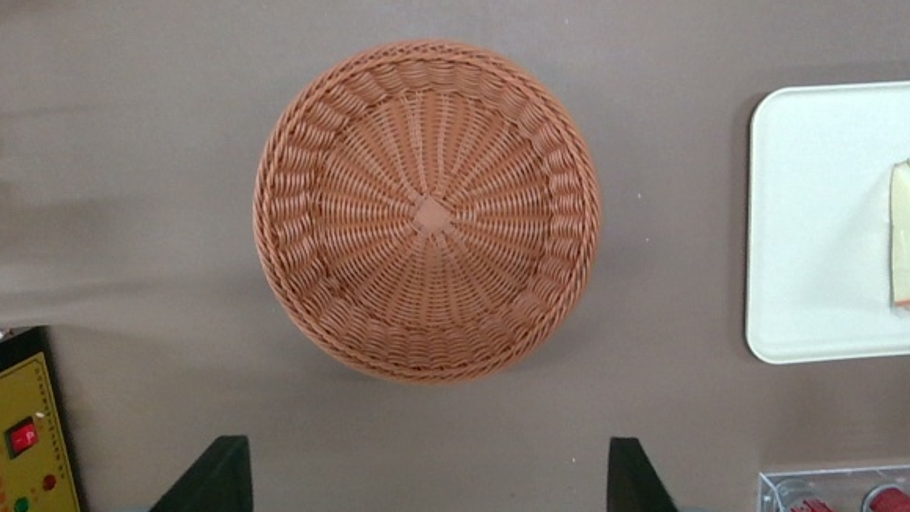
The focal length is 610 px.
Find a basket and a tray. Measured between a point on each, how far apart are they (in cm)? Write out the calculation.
Basket: pixel (429, 208), depth ≈ 55.5 cm
Tray: pixel (822, 228), depth ≈ 58.4 cm
Difference in the image plane ≈ 37.8 cm
Depth difference = 58.4 - 55.5 = 2.9 cm
Straight-line distance = √(difference in the image plane² + depth difference²) = √(37.8² + 2.9²) = 37.9 cm
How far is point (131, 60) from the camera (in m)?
0.537
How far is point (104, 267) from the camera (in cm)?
56.9
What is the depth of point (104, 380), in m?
0.589
